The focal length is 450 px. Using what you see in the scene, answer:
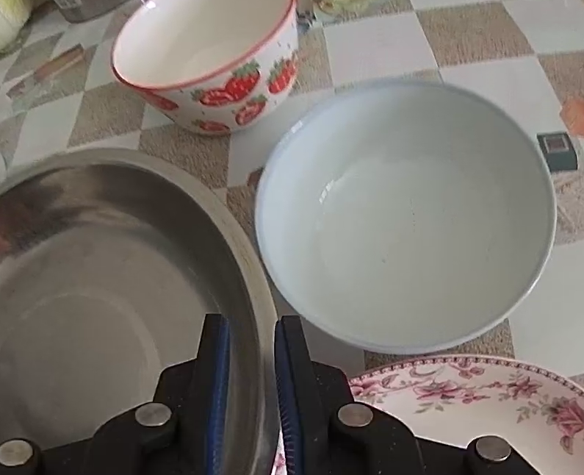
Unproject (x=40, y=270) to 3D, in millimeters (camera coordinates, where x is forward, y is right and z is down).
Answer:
(220, -137, 20)

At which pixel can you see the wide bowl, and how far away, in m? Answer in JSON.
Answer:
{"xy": [404, 212], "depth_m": 0.202}

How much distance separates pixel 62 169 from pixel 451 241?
19.0cm

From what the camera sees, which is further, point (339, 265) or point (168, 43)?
point (168, 43)

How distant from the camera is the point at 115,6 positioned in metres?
0.391

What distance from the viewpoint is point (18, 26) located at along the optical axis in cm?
41.4

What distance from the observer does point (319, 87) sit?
27.0cm

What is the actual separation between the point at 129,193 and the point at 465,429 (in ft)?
0.599

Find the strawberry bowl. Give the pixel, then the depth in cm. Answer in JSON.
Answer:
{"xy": [208, 57], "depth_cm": 29.7}

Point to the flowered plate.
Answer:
[515, 434]

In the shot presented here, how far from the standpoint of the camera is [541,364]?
0.172m

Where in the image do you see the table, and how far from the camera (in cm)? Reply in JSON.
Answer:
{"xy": [491, 35], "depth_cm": 25.5}

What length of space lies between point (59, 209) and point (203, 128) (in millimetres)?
95

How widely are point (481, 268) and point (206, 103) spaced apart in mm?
157

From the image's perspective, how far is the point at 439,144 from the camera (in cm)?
19.2

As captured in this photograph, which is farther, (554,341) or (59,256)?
(59,256)

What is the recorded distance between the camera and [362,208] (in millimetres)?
204

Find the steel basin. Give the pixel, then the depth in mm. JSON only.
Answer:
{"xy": [59, 316], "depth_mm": 207}

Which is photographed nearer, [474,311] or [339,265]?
[474,311]

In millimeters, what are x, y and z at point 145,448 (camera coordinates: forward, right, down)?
(72, -25, 38)

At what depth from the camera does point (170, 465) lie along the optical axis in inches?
2.83

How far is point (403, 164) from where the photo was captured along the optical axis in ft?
0.660
